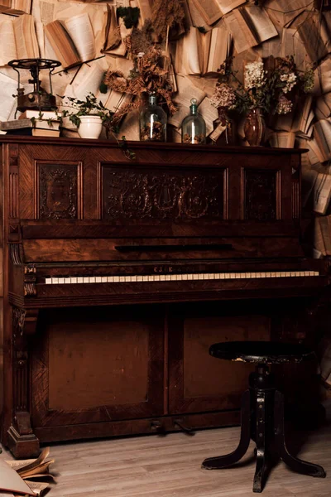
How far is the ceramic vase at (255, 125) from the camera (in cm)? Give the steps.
Endpoints: (254, 108), (254, 146)
Actual span ~ 23.2 cm
Span in pixels = 146 - 108 = 38 px
Focal length ~ 750 px
Depth = focal length * actual span / span in pixels = 750 * 23.2 / 38 = 457.9 cm
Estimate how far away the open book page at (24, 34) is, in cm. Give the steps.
Endpoints: (23, 14), (29, 58)
Actual span ~ 25.4 cm
Span in pixels = sqrt((29 - 23)**2 + (58 - 14)**2) = 44 px
Depth = focal length * actual span / span in pixels = 750 * 25.4 / 44 = 433.0 cm
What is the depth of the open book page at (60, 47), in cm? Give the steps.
Endpoints: (50, 22), (73, 66)
Actual span ~ 28.9 cm
Span in pixels = sqrt((73 - 50)**2 + (66 - 22)**2) = 50 px
Depth = focal length * actual span / span in pixels = 750 * 28.9 / 50 = 433.5 cm
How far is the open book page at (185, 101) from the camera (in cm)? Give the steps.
Endpoints: (201, 89), (171, 124)
Actual span ~ 29.0 cm
Span in pixels = sqrt((201 - 171)**2 + (124 - 89)**2) = 46 px
Depth = focal length * actual span / span in pixels = 750 * 29.0 / 46 = 472.8 cm
